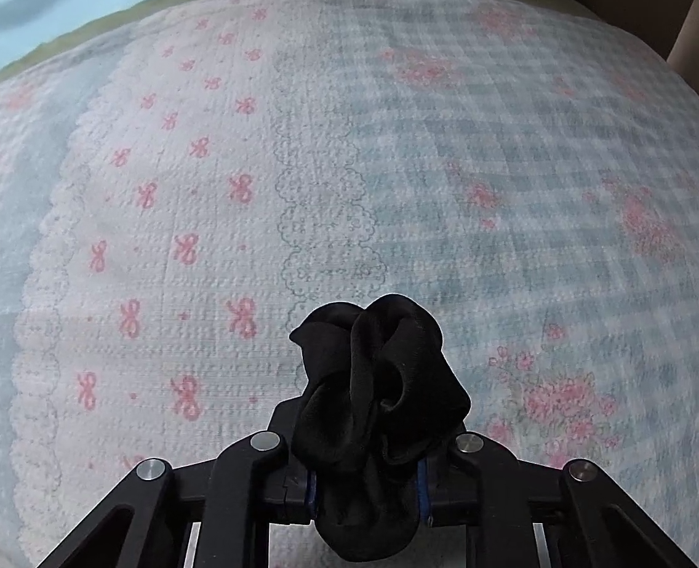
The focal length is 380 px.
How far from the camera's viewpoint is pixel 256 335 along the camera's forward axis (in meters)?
0.123

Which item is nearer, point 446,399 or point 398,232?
point 446,399

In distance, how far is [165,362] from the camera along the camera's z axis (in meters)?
0.118

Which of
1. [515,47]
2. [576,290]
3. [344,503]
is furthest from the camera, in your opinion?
[515,47]

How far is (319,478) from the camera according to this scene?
7.9 centimetres

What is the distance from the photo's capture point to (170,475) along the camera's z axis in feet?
0.233

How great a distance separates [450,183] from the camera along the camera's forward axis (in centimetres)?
15.2

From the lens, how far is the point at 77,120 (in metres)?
0.186

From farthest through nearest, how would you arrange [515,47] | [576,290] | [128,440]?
1. [515,47]
2. [576,290]
3. [128,440]

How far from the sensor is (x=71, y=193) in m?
0.156

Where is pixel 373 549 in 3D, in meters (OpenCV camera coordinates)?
(0.005, 0.065, 0.076)

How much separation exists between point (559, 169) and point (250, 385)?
16.5 centimetres

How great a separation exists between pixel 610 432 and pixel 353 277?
0.109 metres

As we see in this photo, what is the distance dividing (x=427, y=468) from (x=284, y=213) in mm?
106

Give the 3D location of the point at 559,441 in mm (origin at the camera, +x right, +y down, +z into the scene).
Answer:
(69, 52, 103)

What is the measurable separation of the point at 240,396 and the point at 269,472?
0.133 ft

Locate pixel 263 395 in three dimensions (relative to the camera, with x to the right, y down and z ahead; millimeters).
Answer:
(-27, 35, 114)

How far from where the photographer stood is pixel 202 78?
7.62 inches

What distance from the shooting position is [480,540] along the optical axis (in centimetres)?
5.3

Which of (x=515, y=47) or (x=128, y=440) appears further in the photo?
(x=515, y=47)

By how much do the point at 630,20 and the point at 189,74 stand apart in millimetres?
553

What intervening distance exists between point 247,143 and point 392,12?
176 mm

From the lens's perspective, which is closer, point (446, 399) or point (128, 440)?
point (446, 399)
